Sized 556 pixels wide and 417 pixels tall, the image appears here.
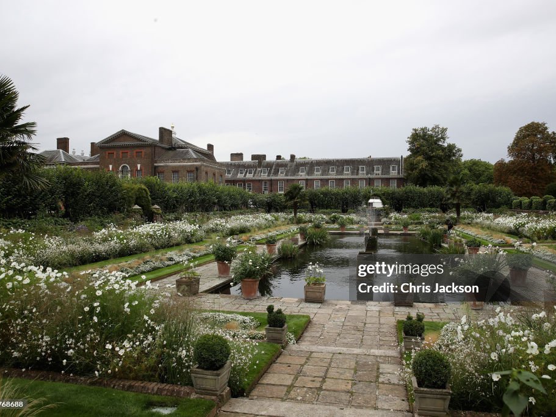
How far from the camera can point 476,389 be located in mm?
3736

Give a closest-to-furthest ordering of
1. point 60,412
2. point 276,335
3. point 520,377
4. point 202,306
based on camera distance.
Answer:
point 520,377 < point 60,412 < point 276,335 < point 202,306

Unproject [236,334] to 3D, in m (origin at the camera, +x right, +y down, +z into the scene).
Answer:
(-0.65, 1.97, 6.02)

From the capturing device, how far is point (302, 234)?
21.2m

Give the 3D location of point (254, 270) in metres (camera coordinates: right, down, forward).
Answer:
(-0.58, 1.52, 9.37)

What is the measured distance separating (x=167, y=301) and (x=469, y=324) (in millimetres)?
3701

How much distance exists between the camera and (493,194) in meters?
37.6

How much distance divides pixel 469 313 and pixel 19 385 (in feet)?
21.3

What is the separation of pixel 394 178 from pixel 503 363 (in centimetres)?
4848

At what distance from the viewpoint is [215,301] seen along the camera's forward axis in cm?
890

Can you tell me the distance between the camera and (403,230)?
2621 cm

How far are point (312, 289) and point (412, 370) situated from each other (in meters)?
4.85

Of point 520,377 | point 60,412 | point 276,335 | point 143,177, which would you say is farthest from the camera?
point 143,177

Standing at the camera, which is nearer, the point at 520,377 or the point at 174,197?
the point at 520,377

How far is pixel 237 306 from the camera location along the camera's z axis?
857cm

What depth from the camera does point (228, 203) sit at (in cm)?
3457

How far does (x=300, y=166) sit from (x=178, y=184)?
2743cm

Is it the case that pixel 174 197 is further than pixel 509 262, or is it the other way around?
pixel 174 197

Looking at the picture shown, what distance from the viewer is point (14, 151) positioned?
366 inches

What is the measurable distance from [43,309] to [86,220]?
590 inches

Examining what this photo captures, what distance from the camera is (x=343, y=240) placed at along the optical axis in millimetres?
22388

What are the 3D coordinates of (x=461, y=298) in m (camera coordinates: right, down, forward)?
(4.51, 2.20, 9.27)

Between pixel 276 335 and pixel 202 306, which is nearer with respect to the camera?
pixel 276 335
